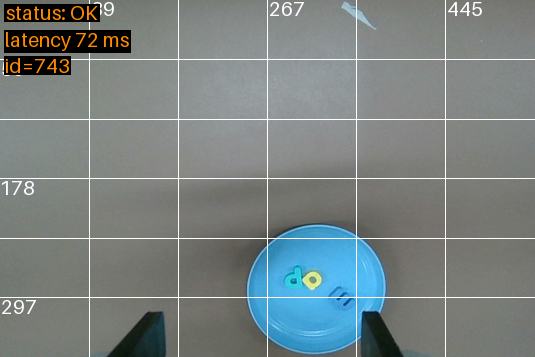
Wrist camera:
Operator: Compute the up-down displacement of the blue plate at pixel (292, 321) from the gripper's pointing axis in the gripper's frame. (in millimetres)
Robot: Roughly 163 millimeters down.
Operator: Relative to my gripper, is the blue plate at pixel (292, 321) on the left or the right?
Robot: My answer: right.
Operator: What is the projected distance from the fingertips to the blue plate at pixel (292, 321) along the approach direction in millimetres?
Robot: Around 333 millimeters forward.
